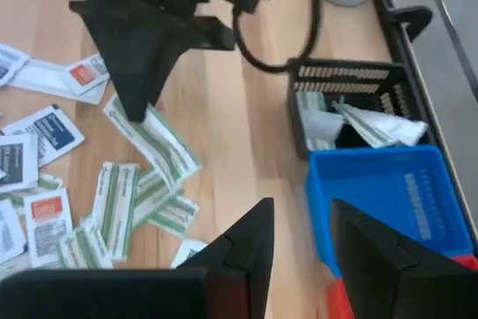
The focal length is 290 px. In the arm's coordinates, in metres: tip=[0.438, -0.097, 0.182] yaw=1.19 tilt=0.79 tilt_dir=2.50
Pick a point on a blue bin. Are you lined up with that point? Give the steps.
Blue bin: pixel (392, 181)
Going straight down, the gripper lands at: (238, 252)
Offset right in the image ≈ 0.181 m
Offset up in the image ≈ 0.085 m
Image right, in the arm's axes = (cos(yaw), sin(yaw)) = (cos(1.19), sin(1.19)) = (0.372, 0.928)
Image up, in the arm's axes = (-sin(yaw), cos(yaw)) = (-0.928, 0.372)
Move = offset right × image right + offset up × image up = 0.181 × (0.372, 0.928) + 0.085 × (-0.928, 0.372) = (-0.012, 0.200) m
New position = tip + move = (0.438, -0.097) + (-0.012, 0.200) = (0.426, 0.103) m
Distance to move = √((-0.012)² + 0.200²) = 0.200 m
Lined up (within 0.02 m)? 0.200 ≥ 0.02, so no
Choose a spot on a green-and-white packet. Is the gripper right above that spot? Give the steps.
Green-and-white packet: pixel (112, 209)
Going straight down, the gripper lands at: (238, 252)
Offset right in the image ≈ -0.117 m
Offset up in the image ≈ 0.033 m
Image right, in the arm's axes = (cos(yaw), sin(yaw)) = (cos(1.19), sin(1.19)) = (0.372, 0.928)
Image up, in the arm's axes = (-sin(yaw), cos(yaw)) = (-0.928, 0.372)
Move = offset right × image right + offset up × image up = -0.117 × (0.372, 0.928) + 0.033 × (-0.928, 0.372) = (-0.074, -0.096) m
New position = tip + move = (0.438, -0.097) + (-0.074, -0.096) = (0.364, -0.193) m
Distance to move = √((-0.074)² + (-0.096)²) = 0.121 m
Lined up (within 0.02 m)? 0.121 ≥ 0.02, so no
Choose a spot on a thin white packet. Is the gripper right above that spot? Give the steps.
Thin white packet: pixel (11, 58)
Going straight down, the gripper lands at: (238, 252)
Offset right in the image ≈ -0.238 m
Offset up in the image ≈ 0.176 m
Image right, in the arm's axes = (cos(yaw), sin(yaw)) = (cos(1.19), sin(1.19)) = (0.372, 0.928)
Image up, in the arm's axes = (-sin(yaw), cos(yaw)) = (-0.928, 0.372)
Move = offset right × image right + offset up × image up = -0.238 × (0.372, 0.928) + 0.176 × (-0.928, 0.372) = (-0.252, -0.155) m
New position = tip + move = (0.438, -0.097) + (-0.252, -0.155) = (0.186, -0.252) m
Distance to move = √((-0.252)² + (-0.155)²) = 0.296 m
Lined up (within 0.02 m)? 0.296 ≥ 0.02, so no
